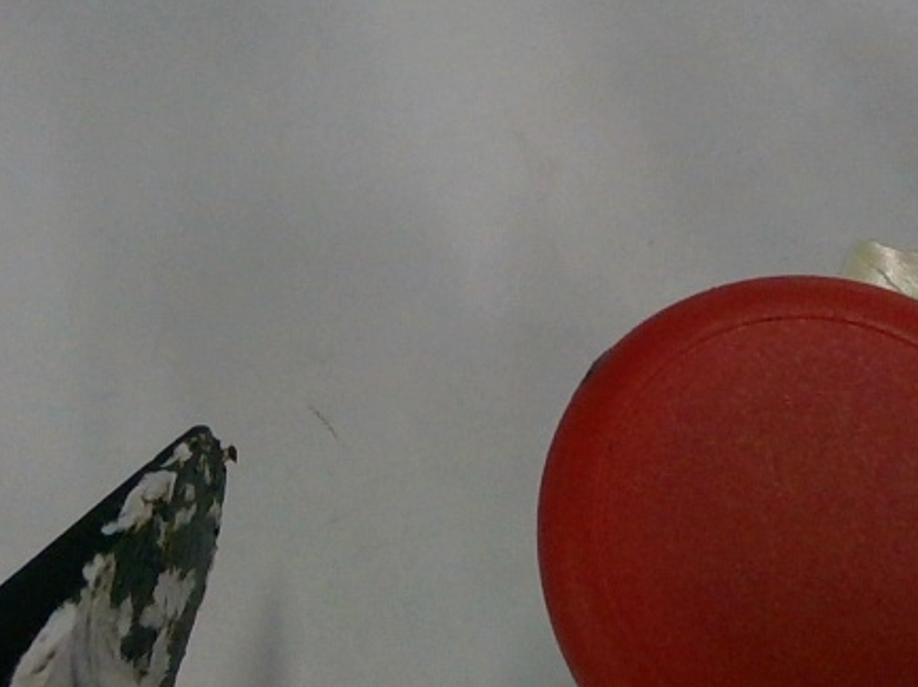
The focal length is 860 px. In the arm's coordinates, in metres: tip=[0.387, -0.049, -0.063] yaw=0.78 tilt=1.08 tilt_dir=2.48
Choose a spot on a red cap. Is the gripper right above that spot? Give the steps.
Red cap: pixel (836, 518)
Where the gripper would land: (621, 516)
Offset right in the image ≈ 0.024 m
Offset up in the image ≈ -0.017 m
Image right, in the arm's axes = (cos(yaw), sin(yaw)) = (cos(0.78), sin(0.78)) = (0.711, 0.703)
Image up, in the arm's axes = (-sin(yaw), cos(yaw)) = (-0.703, 0.711)
Move = offset right × image right + offset up × image up = 0.024 × (0.711, 0.703) + (-0.017) × (-0.703, 0.711) = (0.029, 0.005) m
Target = tip + move = (0.387, -0.049) + (0.029, 0.005) = (0.416, -0.044) m
Distance to move = √(0.029² + 0.005²) = 0.029 m
Lined up (within 0.02 m)? 0.029 ≥ 0.02, so no
